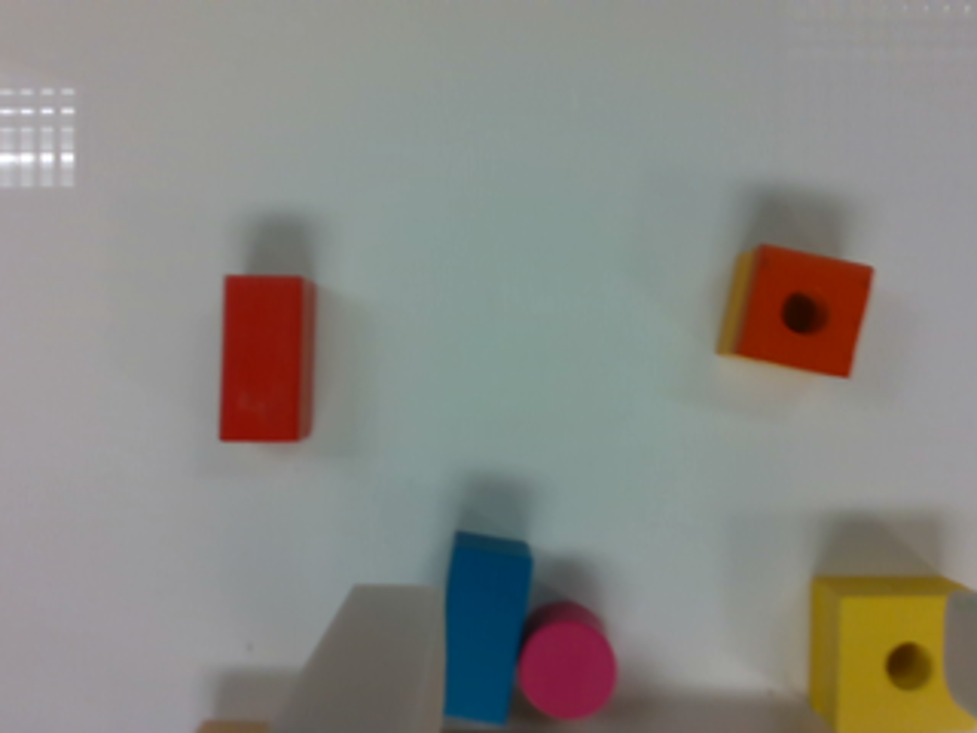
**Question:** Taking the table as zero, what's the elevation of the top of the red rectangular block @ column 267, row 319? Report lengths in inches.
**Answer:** 1.1

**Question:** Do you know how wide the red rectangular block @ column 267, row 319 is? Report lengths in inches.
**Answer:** 1.2

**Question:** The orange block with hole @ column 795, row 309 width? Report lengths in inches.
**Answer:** 1.8

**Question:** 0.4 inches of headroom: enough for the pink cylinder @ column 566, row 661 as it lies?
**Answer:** no

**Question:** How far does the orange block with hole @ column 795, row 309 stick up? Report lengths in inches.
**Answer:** 1.2

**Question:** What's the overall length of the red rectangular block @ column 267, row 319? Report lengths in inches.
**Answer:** 2.3

